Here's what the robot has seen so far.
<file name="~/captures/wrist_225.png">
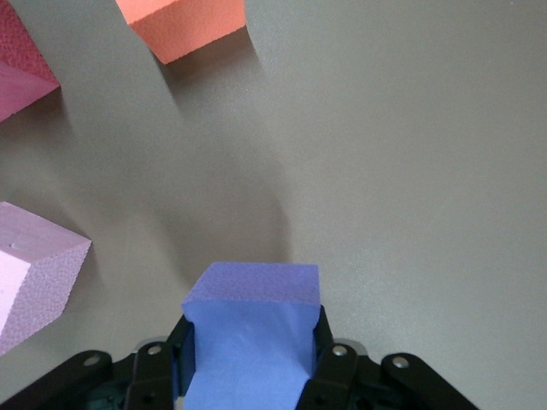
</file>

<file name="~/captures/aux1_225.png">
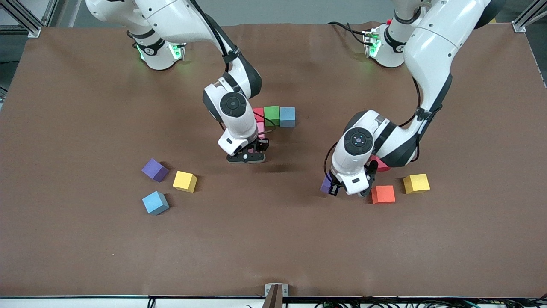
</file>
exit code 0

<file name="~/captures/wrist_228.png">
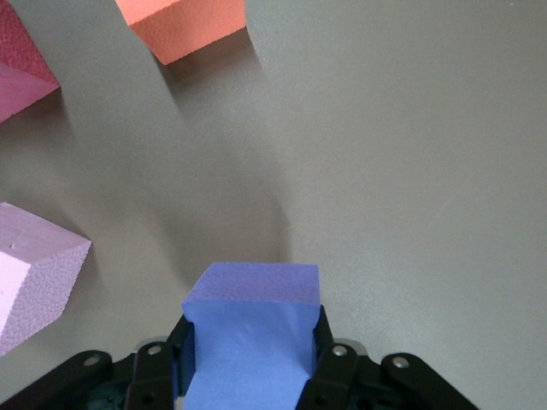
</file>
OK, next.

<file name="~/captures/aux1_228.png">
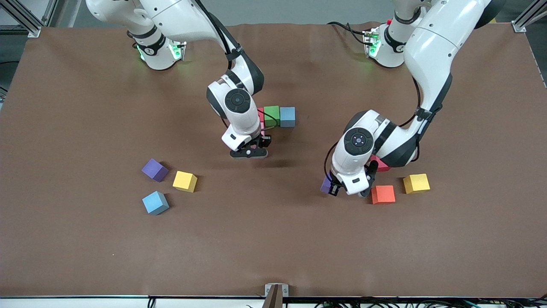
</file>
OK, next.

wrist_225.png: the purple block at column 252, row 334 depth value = 0.13 m.
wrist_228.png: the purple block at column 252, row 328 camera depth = 0.13 m.
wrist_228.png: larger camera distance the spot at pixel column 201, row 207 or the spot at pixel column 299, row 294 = The spot at pixel column 201, row 207.
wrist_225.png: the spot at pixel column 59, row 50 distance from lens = 0.21 m.
